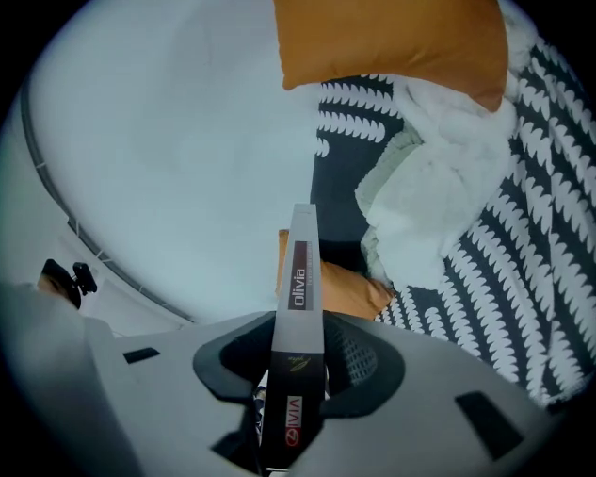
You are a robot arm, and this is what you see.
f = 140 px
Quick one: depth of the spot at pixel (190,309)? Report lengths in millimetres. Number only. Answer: 1784
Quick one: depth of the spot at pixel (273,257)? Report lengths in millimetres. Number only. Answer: 794
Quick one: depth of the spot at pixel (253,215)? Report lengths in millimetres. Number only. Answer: 582
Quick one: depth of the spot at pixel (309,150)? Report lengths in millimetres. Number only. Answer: 394
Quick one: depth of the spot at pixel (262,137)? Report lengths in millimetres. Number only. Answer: 366
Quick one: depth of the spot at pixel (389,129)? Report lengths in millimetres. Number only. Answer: 248
